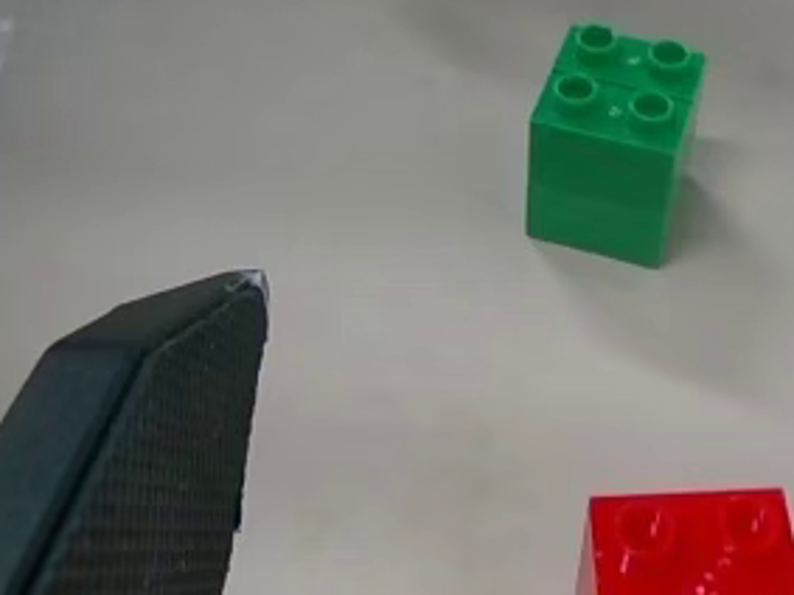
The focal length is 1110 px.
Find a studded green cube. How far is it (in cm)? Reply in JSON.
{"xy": [613, 127], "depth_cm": 22.0}
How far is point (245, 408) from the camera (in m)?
0.09
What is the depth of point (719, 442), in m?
0.21
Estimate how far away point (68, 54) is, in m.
0.28
